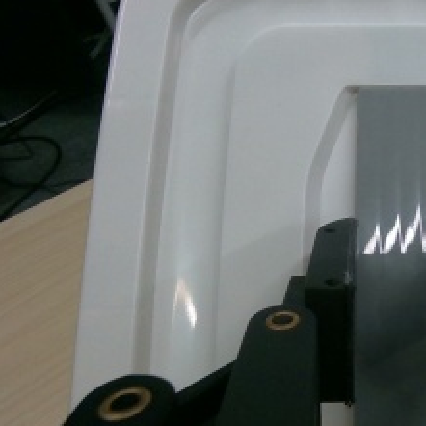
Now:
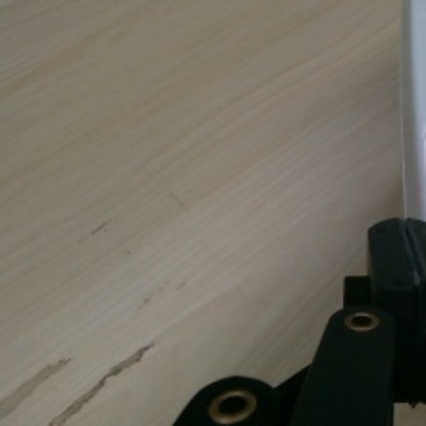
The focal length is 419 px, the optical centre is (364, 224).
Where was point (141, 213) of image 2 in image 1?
hidden
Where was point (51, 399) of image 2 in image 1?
out of view
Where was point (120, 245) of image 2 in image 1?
hidden
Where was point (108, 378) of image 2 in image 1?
out of view
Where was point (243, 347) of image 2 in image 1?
out of view
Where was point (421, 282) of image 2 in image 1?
on the gripper
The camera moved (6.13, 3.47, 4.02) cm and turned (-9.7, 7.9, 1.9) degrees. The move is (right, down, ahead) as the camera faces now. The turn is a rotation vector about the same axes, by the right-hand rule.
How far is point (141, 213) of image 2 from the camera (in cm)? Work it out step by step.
In image 1: hidden, so can't triangulate
Estimated depth ≈ 25.9 cm
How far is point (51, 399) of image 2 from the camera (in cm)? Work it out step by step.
In image 1: out of view, so can't triangulate
Estimated depth ≈ 20.5 cm
